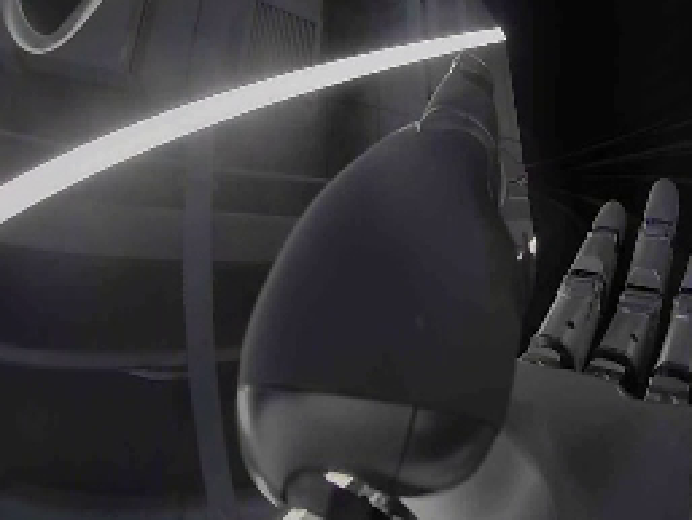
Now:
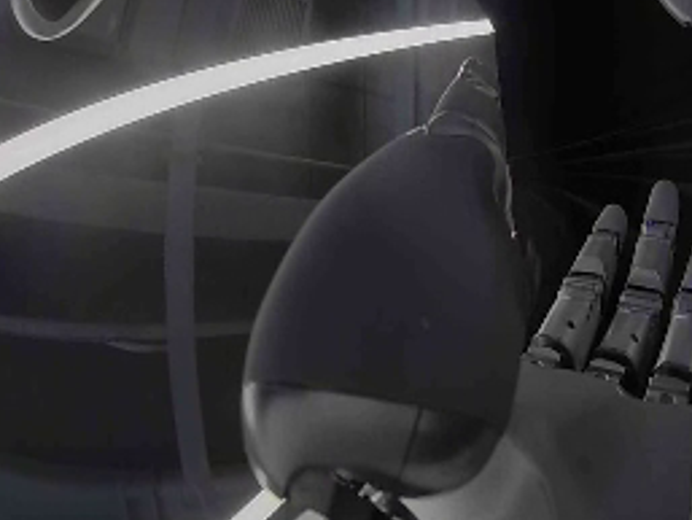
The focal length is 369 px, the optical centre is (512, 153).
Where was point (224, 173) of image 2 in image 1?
[240, 198]
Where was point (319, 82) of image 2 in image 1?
[332, 101]
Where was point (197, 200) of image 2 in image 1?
[214, 226]
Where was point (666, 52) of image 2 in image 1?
[682, 48]
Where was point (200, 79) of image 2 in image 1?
[212, 105]
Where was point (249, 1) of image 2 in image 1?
[258, 25]
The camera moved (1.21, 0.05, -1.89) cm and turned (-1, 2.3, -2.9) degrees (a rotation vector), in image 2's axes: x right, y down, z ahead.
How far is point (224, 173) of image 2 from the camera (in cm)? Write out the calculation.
Match in image 1: (240, 198)
Lens distortion: too large to triangulate
Depth ≈ 157.8 cm
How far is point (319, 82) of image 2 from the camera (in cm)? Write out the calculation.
Match in image 1: (332, 101)
Lens distortion: too large to triangulate
Depth ≈ 206.3 cm
